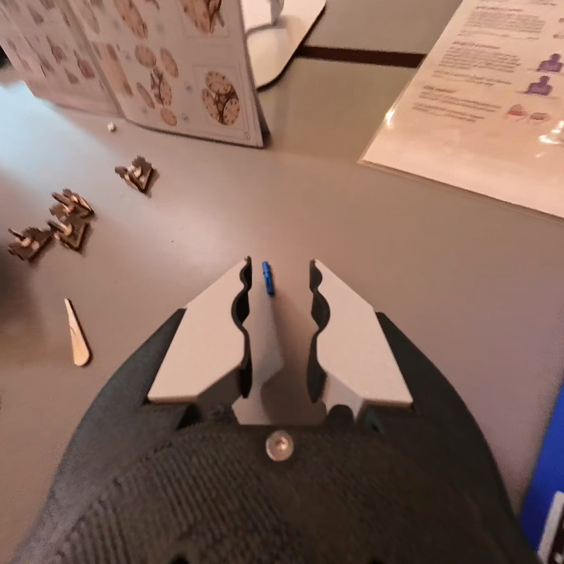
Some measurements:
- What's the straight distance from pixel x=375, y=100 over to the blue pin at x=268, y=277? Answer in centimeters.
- about 18.6 centimeters
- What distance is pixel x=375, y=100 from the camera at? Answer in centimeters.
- about 20.7 centimeters
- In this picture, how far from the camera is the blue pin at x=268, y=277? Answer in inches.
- about 6.4 inches
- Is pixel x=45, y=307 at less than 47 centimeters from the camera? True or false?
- true
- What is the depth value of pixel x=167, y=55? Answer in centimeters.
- about 18.7 centimeters
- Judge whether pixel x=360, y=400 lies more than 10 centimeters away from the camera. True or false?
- false
